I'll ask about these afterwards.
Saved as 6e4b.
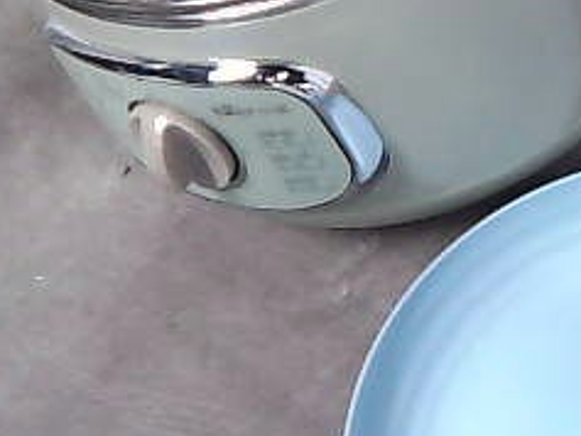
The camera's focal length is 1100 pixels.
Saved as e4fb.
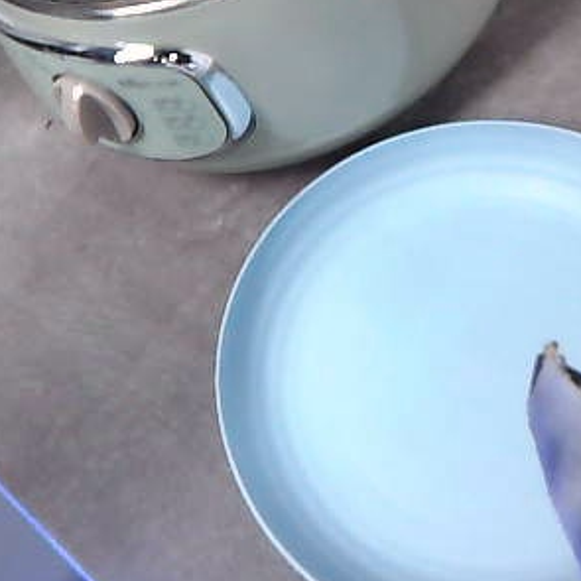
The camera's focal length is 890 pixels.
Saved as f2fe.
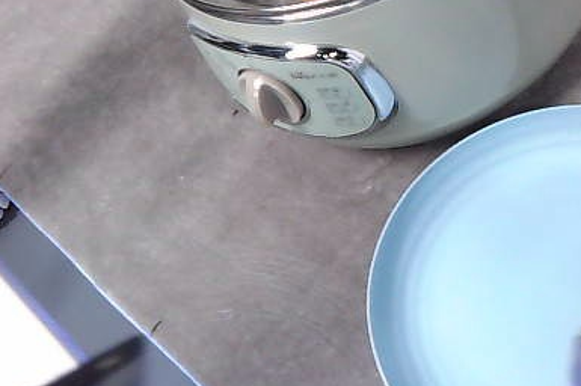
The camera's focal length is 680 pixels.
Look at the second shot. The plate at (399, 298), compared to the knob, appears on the right side in the image.
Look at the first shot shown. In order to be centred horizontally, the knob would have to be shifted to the right.
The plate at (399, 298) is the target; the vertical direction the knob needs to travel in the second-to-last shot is down.
